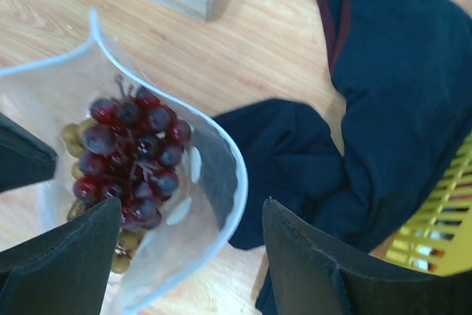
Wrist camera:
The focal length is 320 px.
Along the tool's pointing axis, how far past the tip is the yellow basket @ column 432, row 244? That'd be 2.4 inches.
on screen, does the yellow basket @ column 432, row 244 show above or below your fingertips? The yellow basket @ column 432, row 244 appears below the fingertips in the shot.
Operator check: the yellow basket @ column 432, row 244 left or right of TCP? From what I can see, right.
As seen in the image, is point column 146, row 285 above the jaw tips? No.
